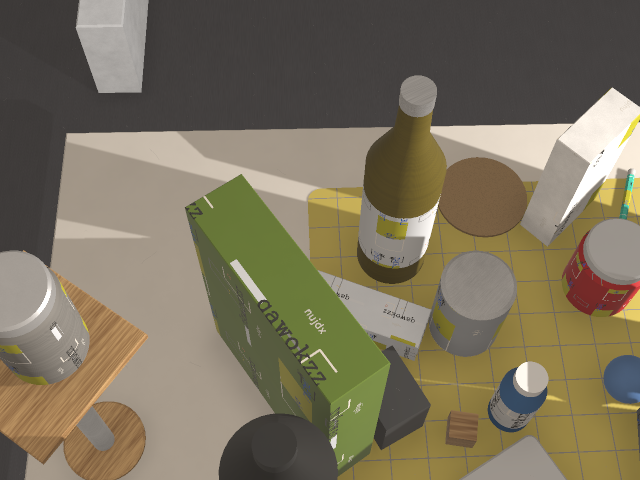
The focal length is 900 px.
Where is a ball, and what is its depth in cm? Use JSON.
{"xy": [623, 379], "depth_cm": 89.4}
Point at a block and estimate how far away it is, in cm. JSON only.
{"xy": [461, 429], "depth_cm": 88.8}
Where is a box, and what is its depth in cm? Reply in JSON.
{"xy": [580, 165], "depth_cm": 86.8}
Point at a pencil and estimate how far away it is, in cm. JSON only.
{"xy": [627, 193], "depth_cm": 103.4}
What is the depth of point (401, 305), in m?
0.934
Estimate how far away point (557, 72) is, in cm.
227.3
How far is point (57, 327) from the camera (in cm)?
59.6
